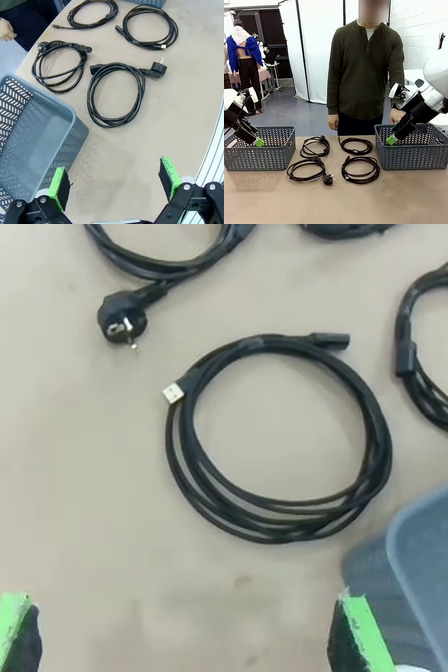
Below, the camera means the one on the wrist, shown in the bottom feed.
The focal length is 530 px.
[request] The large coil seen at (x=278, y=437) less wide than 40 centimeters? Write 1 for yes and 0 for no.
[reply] 1
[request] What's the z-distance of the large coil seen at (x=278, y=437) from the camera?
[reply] The camera is 15.9 inches from the large coil seen at (x=278, y=437).
